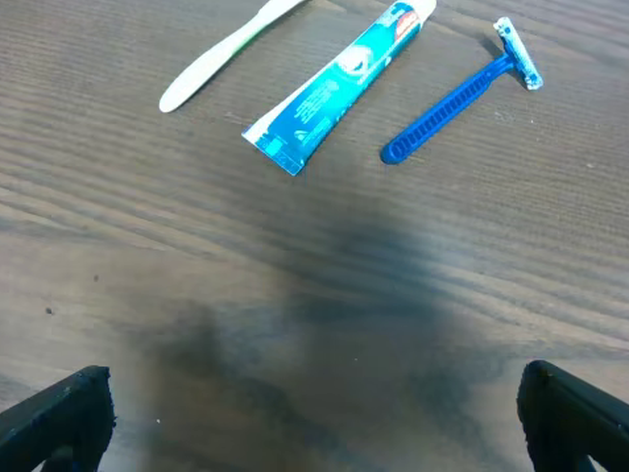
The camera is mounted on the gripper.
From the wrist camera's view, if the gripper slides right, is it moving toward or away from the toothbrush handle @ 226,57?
Away from.
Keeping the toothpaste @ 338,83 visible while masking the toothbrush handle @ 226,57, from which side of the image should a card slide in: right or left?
Left.
